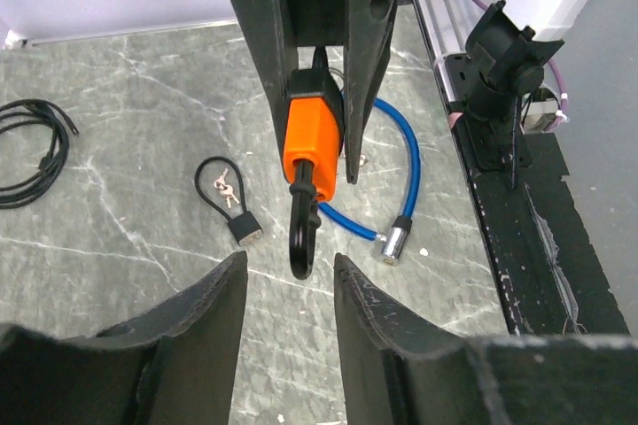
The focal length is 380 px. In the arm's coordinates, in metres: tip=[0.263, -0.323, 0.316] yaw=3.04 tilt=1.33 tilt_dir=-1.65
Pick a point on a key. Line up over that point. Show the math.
Key: at (220, 183)
Spot straight below the gripper: (290, 259)
Offset right in the picture ~ -0.139 m
Offset up in the picture ~ 0.206 m
Picture right, in the arm's axes = (cos(yaw), sin(yaw)) = (cos(3.04), sin(3.04)) = (-0.995, 0.101)
Picture up, in the arm's axes = (-sin(yaw), cos(yaw)) = (-0.101, -0.995)
Move = offset right * picture right + offset up * picture up = -0.139 * (-0.995, 0.101) + 0.206 * (-0.101, -0.995) = (0.117, -0.219) m
New position = tip + move = (0.263, -0.323) + (0.117, -0.219) = (0.380, -0.542) m
Distance to move = sqrt(0.117**2 + (-0.219)**2) = 0.248 m
Already lined up (within 0.02 m)? 0.248 >= 0.02, so no
